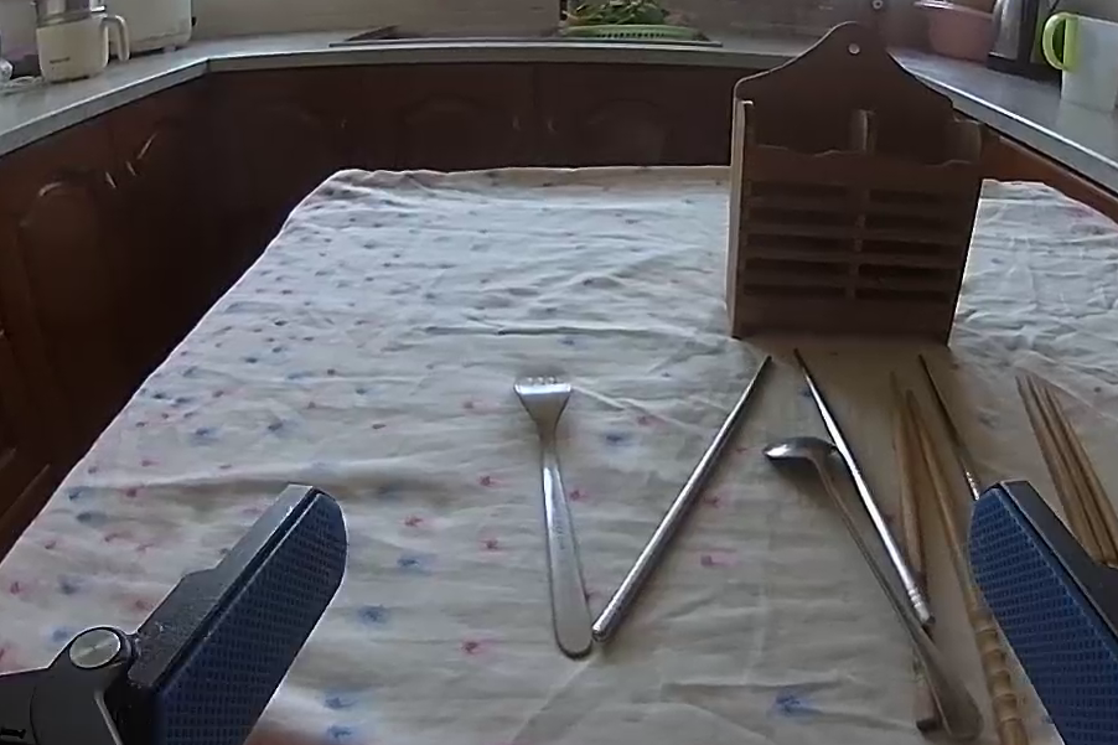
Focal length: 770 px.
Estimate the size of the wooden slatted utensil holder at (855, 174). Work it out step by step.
Real span ≈ 19.5 cm
Edge pixels: (851, 335), (859, 25)
Span in the image = sqrt((859 - 851)^2 + (335 - 25)^2) = 310 px
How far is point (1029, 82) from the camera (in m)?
1.396
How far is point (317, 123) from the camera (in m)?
1.434
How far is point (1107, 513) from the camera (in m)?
0.293
